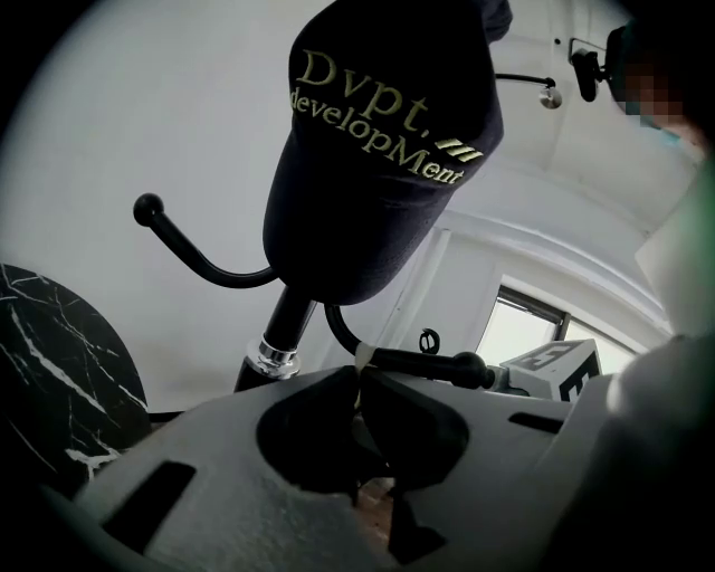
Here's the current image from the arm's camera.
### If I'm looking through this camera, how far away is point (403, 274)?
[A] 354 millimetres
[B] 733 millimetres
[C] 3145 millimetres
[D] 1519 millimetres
[D] 1519 millimetres

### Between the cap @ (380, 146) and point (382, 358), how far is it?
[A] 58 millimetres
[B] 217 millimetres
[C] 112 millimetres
[C] 112 millimetres

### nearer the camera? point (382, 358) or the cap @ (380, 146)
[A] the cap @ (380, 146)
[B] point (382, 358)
[A] the cap @ (380, 146)

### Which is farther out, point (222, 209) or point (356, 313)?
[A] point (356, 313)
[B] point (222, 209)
[A] point (356, 313)

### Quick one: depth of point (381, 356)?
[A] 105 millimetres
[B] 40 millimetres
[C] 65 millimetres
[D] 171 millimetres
[A] 105 millimetres

